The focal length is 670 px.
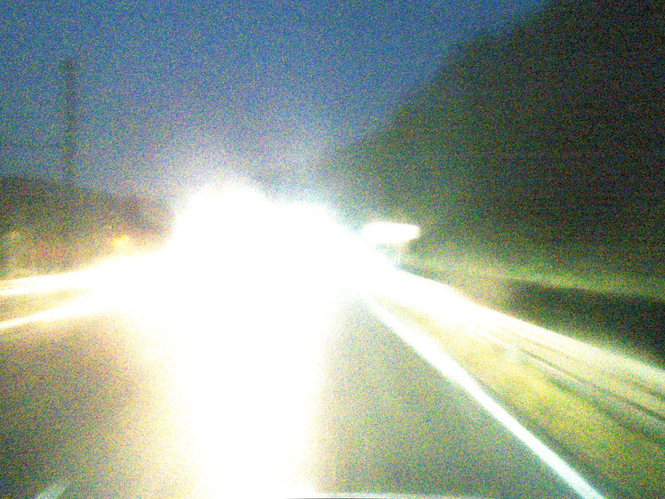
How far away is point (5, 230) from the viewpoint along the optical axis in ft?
261

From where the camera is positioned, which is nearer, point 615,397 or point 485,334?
point 615,397

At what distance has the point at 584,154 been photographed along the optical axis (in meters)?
17.2

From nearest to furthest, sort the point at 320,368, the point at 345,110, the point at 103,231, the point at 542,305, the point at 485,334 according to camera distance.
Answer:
the point at 320,368 < the point at 485,334 < the point at 542,305 < the point at 345,110 < the point at 103,231

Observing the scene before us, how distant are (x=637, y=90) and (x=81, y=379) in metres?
14.7

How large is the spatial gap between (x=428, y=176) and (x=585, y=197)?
709 inches

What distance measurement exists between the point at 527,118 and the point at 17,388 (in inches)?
1010

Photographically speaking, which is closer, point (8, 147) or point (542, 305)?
point (542, 305)

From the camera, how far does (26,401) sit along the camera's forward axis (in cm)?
649

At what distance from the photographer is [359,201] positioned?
3348 centimetres

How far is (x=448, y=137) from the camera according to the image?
1288 inches

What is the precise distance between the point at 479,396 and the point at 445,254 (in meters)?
20.3

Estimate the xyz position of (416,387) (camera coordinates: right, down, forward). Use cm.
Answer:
(94, 148, 753)

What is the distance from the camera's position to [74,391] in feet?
22.9

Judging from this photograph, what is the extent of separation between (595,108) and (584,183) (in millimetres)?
4522

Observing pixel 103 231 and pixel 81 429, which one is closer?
pixel 81 429

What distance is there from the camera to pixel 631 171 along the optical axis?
15314 mm

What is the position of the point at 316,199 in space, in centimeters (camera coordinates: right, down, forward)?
(-78, -240, 3354)

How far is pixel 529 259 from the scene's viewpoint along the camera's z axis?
1745cm

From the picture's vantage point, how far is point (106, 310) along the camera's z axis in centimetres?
1580

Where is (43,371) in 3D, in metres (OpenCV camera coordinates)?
(-3.43, 1.37, 7.99)

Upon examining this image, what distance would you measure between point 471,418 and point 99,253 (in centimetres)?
7071

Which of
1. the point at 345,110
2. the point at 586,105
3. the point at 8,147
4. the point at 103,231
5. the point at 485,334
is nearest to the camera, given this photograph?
the point at 485,334
